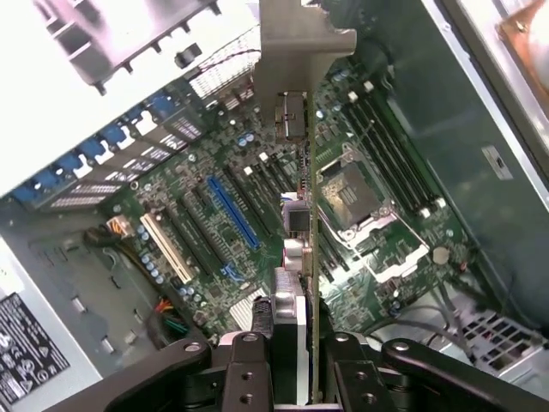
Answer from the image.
<question>How far back from the lens is the point at x=27, y=306?
A) 23.0 cm B) 48.1 cm</question>
<answer>A</answer>
<question>Let me know the depth of the point at x=431, y=125.
A) 31.9 cm B) 18.0 cm C) 56.8 cm</question>
<answer>A</answer>
<question>does the point at x=246, y=393 exceed 3.1 cm in distance from the camera
A) No B) Yes</question>
<answer>B</answer>
<question>Verify: the point at x=458, y=342 has smaller depth from the camera than the point at x=533, y=232.
A) No B) Yes</question>
<answer>A</answer>
<question>What's the range from the camera to the point at x=231, y=270?
A) 36.5 cm B) 72.9 cm</question>
<answer>A</answer>
<question>depth of the point at x=410, y=305
A) 19.1 cm B) 76.5 cm C) 9.5 cm D) 38.2 cm</question>
<answer>D</answer>
